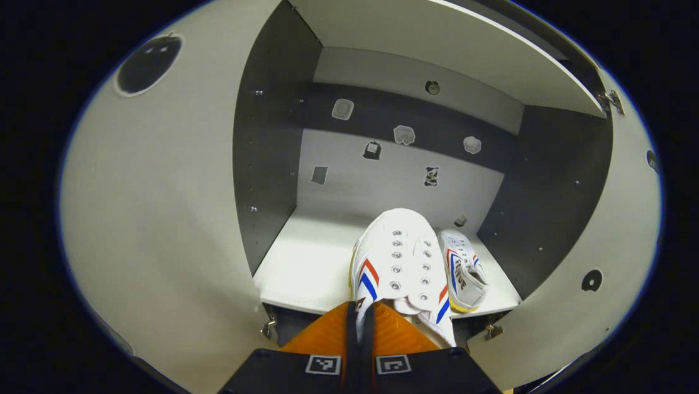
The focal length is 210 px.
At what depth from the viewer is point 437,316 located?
0.353 feet

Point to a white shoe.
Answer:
(399, 263)

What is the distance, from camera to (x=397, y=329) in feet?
0.279

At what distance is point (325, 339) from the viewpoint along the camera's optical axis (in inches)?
3.05

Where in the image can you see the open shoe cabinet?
[270,162]

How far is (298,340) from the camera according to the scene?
0.075m

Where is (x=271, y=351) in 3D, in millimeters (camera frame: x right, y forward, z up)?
(-33, 52, -68)

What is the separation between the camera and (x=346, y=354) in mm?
63

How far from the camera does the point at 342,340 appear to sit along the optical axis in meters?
0.077

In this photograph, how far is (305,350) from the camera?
0.213ft

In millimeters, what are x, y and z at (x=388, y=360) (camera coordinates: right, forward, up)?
(14, 52, -71)

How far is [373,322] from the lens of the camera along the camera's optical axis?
0.094 m
